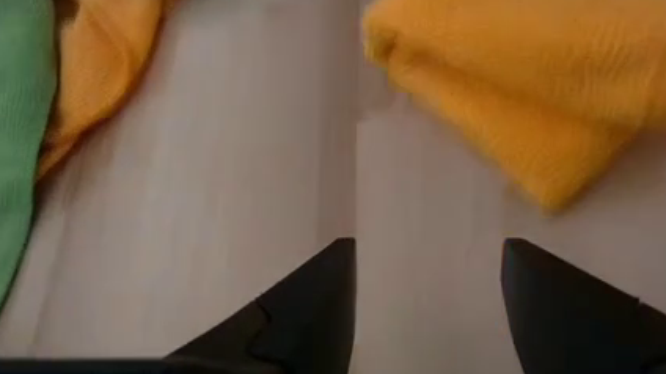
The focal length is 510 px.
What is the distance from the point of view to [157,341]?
178mm

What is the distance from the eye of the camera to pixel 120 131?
0.774 ft

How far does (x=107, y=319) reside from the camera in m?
0.192

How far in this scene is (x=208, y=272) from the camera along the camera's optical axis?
179 millimetres

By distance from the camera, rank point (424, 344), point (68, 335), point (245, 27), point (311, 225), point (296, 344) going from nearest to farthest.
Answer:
point (296, 344) → point (424, 344) → point (311, 225) → point (68, 335) → point (245, 27)

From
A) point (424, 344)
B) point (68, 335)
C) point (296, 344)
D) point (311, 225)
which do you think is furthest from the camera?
point (68, 335)

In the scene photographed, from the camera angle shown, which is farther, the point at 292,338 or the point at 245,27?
the point at 245,27

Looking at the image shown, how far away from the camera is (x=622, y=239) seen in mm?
123

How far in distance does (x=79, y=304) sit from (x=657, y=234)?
196mm

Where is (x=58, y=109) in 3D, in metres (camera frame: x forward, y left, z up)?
(0.243, 0.122, 0.035)

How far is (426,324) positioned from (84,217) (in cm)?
15.5

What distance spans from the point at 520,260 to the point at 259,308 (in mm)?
49

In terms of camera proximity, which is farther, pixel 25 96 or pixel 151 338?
pixel 25 96

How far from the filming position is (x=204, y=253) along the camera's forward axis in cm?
18.3

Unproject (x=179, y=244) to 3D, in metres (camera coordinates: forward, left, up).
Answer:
(0.191, 0.054, -0.021)

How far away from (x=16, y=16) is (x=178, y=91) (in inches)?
3.41

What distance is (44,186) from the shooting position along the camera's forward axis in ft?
0.806

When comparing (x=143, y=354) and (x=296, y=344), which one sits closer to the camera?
(x=296, y=344)

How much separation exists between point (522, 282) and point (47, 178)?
22.8 cm

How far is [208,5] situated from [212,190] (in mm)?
102

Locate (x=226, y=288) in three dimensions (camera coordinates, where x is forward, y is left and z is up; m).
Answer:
(0.174, 0.034, -0.033)

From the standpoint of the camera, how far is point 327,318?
75mm

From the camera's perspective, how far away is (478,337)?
131mm
